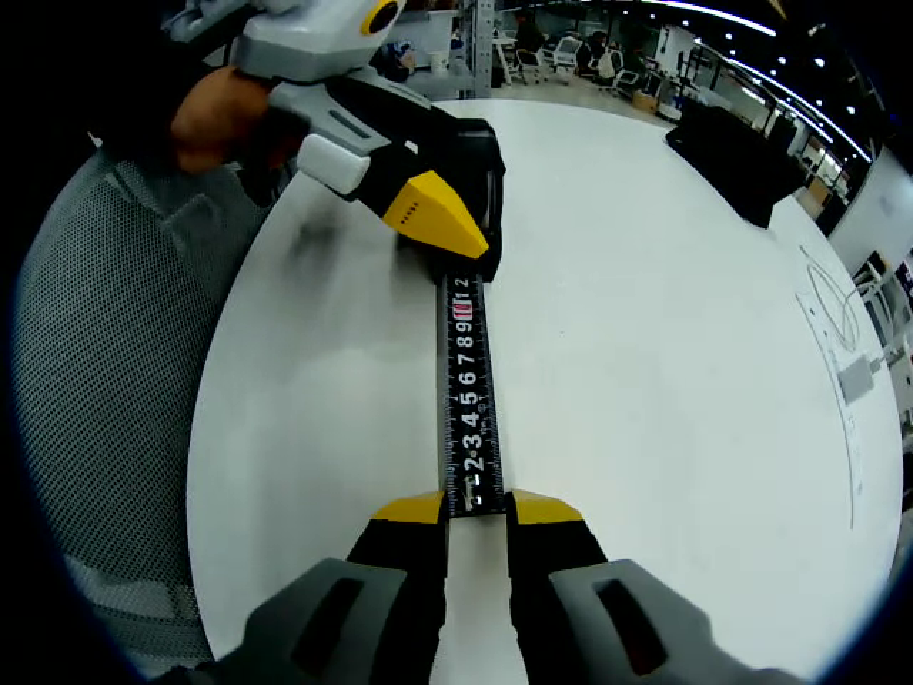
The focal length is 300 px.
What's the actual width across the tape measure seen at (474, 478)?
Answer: 0.9 in
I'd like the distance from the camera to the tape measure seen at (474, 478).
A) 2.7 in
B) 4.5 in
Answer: B
